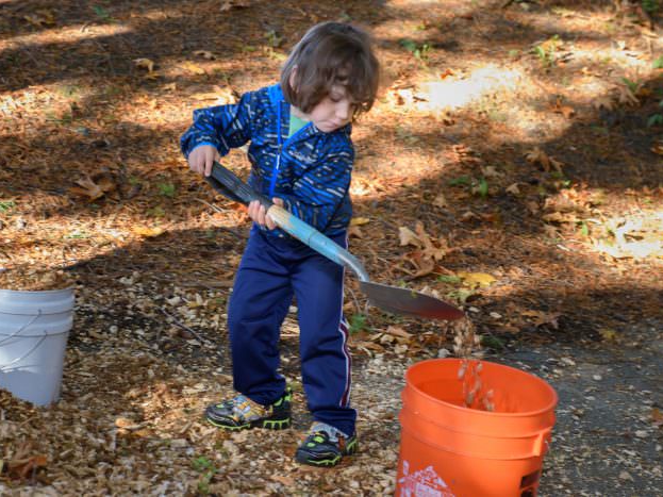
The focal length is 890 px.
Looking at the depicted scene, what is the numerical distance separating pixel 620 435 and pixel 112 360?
230 centimetres

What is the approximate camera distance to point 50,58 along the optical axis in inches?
266

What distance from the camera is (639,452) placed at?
12.4 ft

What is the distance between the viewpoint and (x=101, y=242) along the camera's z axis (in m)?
5.15

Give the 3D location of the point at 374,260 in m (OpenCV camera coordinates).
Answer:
(0.26, 0.07, 5.42)

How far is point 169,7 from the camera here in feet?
25.6

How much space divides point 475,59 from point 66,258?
4.18 metres

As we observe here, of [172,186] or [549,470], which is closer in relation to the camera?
[549,470]

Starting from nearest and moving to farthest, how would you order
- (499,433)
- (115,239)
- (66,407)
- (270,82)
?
(499,433)
(66,407)
(115,239)
(270,82)

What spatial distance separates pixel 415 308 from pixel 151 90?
4173mm

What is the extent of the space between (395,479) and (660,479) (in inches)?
43.0

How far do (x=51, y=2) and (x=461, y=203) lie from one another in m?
3.97

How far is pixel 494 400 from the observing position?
125 inches

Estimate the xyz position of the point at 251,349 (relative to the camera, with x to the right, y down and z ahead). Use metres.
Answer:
(-0.32, 0.40, 3.53)

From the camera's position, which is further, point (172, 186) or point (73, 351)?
point (172, 186)

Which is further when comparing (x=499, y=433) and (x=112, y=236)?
(x=112, y=236)

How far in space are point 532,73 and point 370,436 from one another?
4693mm

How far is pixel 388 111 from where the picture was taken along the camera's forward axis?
23.2 feet

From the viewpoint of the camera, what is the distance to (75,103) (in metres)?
6.33

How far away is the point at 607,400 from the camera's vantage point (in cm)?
426

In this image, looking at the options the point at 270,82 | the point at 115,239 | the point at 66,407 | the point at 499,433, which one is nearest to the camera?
the point at 499,433

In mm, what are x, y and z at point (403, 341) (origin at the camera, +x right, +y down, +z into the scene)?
(383, 490, 4699)

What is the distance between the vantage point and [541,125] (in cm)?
710
